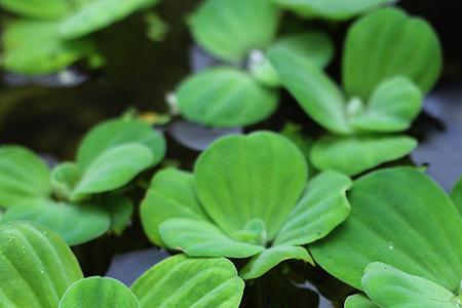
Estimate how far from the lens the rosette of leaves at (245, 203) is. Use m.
0.540
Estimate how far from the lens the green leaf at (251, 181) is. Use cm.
54.2
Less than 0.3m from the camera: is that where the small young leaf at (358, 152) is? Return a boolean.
False
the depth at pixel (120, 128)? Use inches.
23.2
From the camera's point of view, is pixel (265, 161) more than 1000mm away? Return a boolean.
False
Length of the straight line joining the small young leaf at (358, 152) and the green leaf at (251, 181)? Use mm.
58
